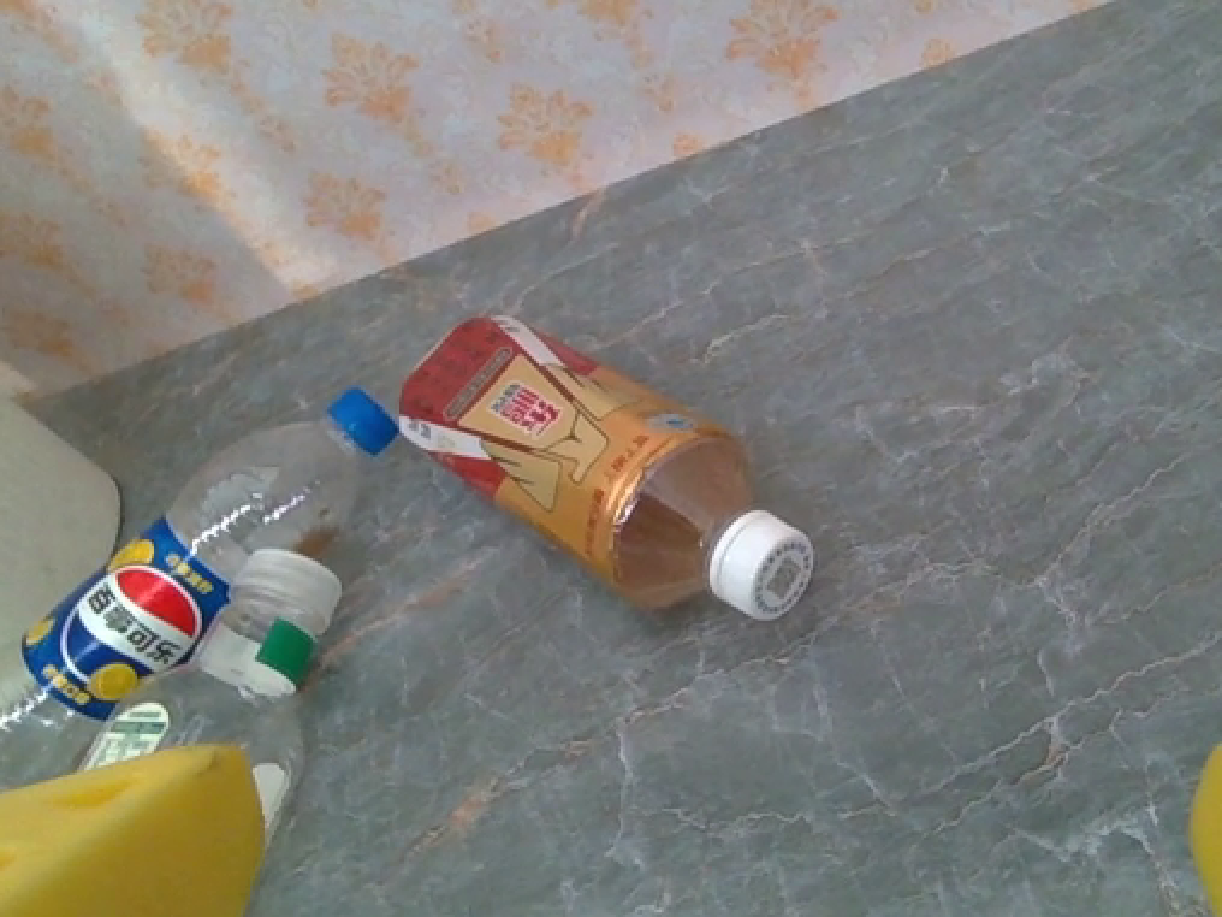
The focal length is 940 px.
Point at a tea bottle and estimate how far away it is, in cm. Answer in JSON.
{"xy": [580, 480], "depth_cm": 30.2}
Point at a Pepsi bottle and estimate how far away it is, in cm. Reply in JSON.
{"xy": [159, 588], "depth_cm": 38.6}
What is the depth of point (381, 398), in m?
0.497
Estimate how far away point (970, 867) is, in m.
0.246
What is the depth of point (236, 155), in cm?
54.6
